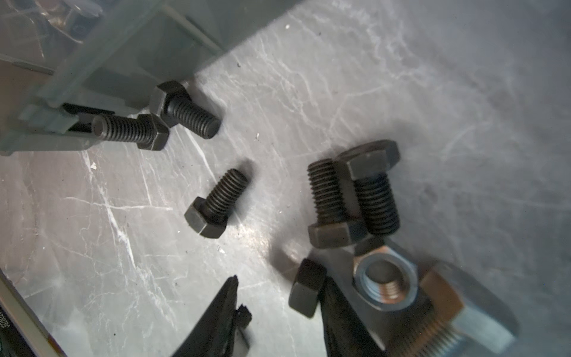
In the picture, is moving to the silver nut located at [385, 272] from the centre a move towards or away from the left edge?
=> Away from
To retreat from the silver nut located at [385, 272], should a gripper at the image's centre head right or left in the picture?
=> Left
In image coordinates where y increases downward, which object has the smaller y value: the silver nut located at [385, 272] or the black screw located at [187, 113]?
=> The black screw
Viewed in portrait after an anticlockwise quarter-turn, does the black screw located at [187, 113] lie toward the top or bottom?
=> Bottom
